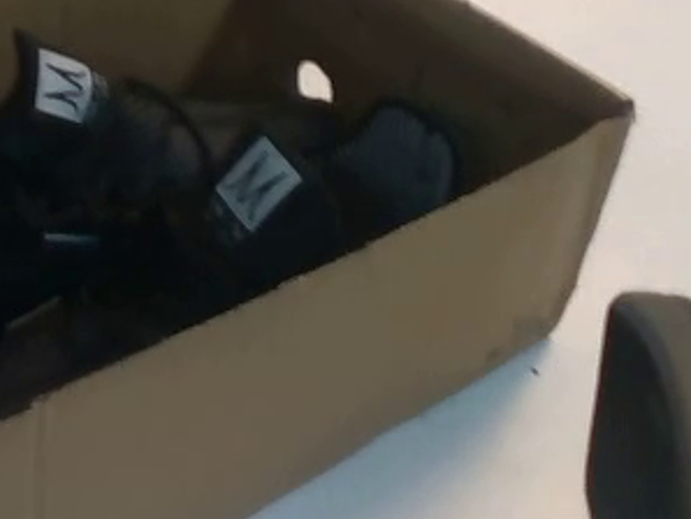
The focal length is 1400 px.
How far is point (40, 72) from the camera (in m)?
0.54
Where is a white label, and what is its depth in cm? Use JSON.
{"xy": [263, 179], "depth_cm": 50.9}
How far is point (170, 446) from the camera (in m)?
0.46
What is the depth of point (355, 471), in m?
0.55
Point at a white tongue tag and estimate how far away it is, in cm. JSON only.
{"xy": [66, 82], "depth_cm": 54.4}
